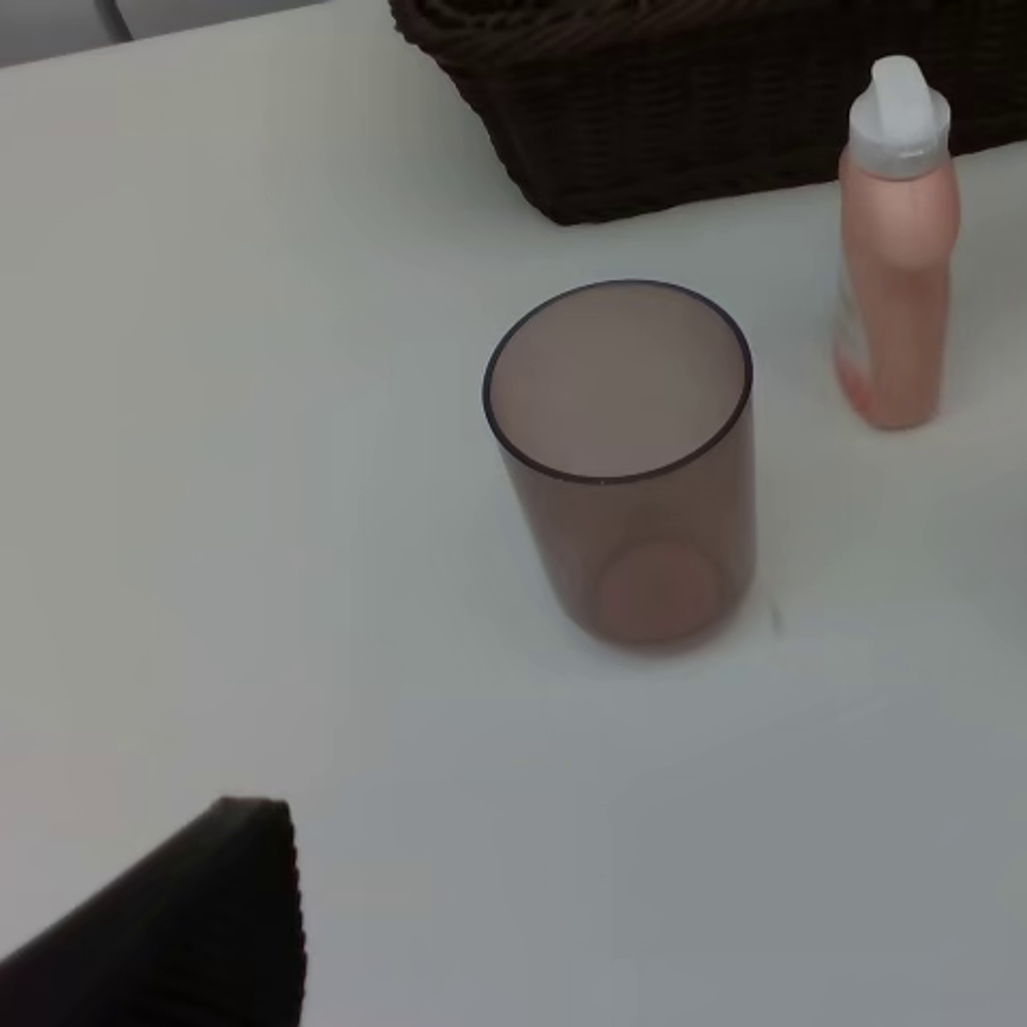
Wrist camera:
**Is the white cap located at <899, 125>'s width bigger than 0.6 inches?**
Yes.

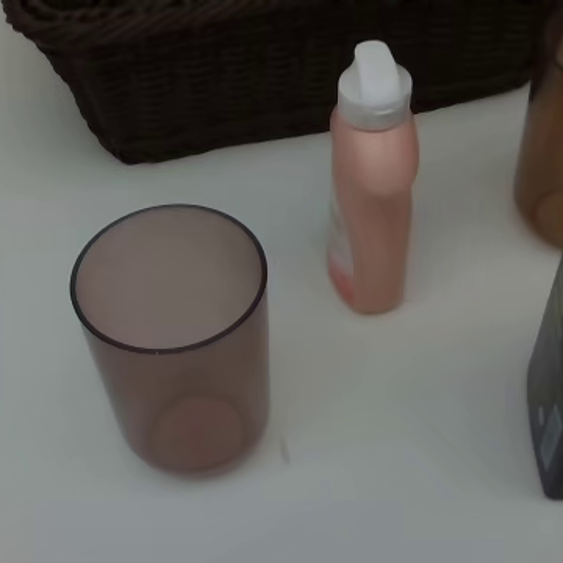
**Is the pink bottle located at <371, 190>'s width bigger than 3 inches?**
No.

